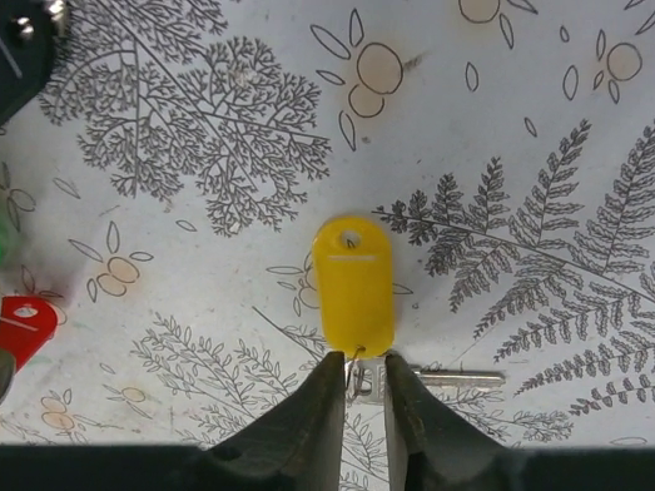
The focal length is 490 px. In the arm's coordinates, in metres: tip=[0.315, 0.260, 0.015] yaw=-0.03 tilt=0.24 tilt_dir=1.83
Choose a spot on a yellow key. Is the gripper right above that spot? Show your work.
Yellow key: pixel (352, 254)
Where the gripper would land: (365, 349)
Gap right in the image ≈ -0.004 m
Gap up in the image ≈ 0.034 m
Image right, in the arm's axes = (cos(yaw), sin(yaw)) = (cos(-0.03), sin(-0.03)) = (1.000, -0.030)
Image up, in the arm's axes = (-sin(yaw), cos(yaw)) = (0.030, 1.000)
Move = gap right × image right + gap up × image up = -0.004 × (1.000, -0.030) + 0.034 × (0.030, 1.000) = (-0.003, 0.034) m
Goal = tip + move = (0.315, 0.260) + (-0.003, 0.034) = (0.312, 0.294) m
Length of the move = √((-0.003)² + 0.034²) = 0.034 m
Lined up (within 0.02 m)? 0.034 ≥ 0.02, so no
